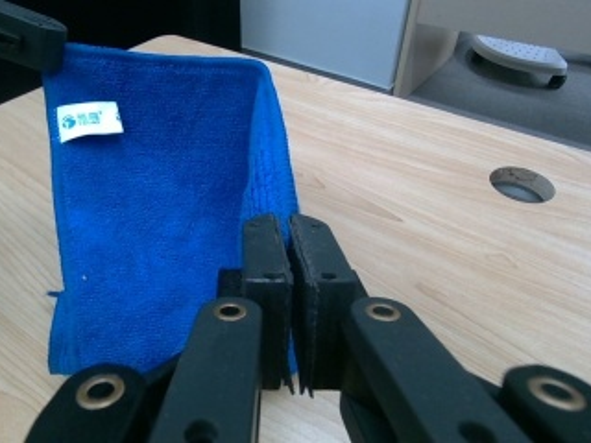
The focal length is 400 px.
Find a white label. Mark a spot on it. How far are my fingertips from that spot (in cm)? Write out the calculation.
Where the fingertips would meet: at (278, 244), depth ≈ 11.2 cm
White label: at (89, 120), depth ≈ 21.8 cm
Ahead = object depth - fingertip depth = 21.8 - 11.2 = 10.6 cm
Right of the fingertips ≈ -9.4 cm
Down from the fingertips ≈ -6.1 cm
Total distance = sqrt(ahead^2 + right^2 + down^2) = sqrt(10.6^2 + (-9.4)^2 + (-6.1)^2) = 15.4 cm
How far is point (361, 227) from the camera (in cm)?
31.9
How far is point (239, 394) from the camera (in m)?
0.052
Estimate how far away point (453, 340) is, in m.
0.247
